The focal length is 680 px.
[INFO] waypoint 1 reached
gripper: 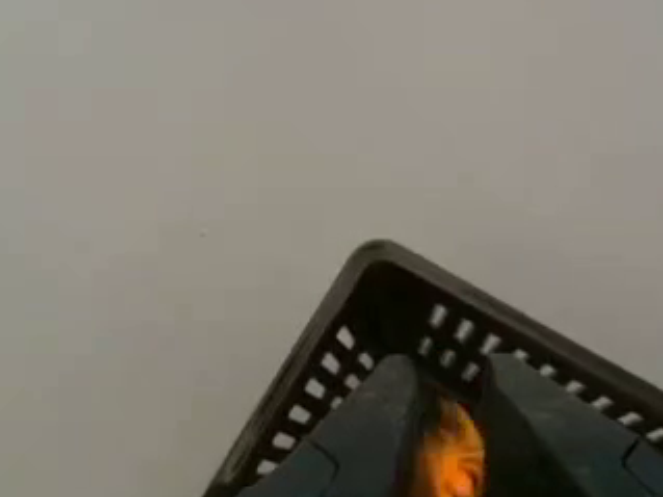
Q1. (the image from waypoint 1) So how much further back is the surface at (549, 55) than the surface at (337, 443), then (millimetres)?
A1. ~149 mm.

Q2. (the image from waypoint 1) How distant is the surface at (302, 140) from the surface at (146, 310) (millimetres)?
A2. ~72 mm.

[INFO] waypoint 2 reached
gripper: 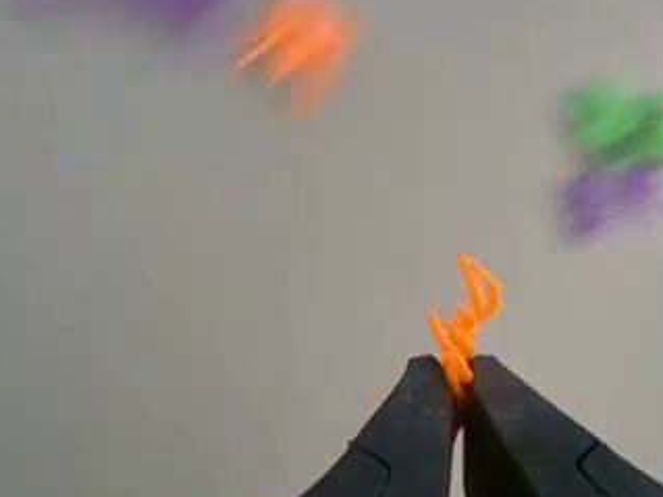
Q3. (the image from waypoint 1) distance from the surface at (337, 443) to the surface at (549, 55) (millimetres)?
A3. ~186 mm.

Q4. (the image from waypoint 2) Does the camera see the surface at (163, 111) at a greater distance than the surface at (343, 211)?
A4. No.

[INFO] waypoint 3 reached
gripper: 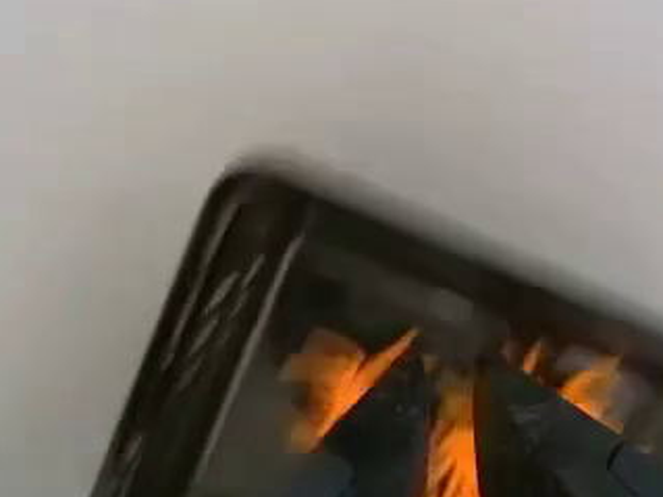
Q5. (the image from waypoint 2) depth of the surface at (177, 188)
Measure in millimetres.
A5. ~155 mm.

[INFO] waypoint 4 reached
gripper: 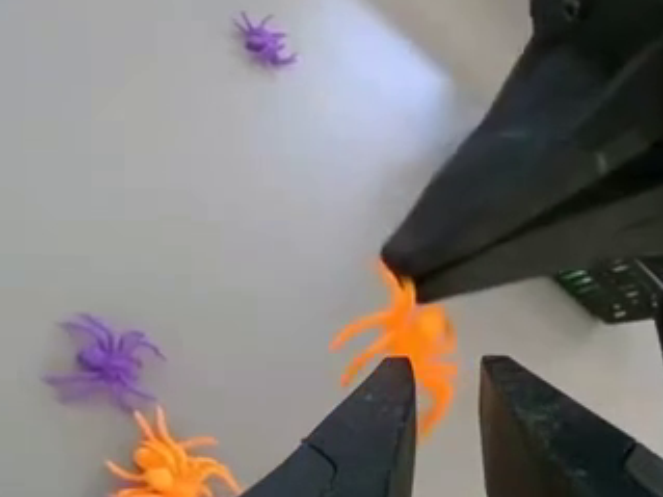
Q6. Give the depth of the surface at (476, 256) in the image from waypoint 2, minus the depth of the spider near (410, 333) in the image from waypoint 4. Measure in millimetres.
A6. 82 mm.

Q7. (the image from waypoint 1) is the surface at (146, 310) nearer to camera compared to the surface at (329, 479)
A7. No.

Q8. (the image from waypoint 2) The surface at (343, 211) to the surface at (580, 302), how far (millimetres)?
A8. ~115 mm.

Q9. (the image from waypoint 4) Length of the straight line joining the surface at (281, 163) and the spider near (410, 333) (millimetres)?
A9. ~180 mm.

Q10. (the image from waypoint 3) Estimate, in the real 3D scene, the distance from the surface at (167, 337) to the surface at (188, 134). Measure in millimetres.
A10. ~43 mm.

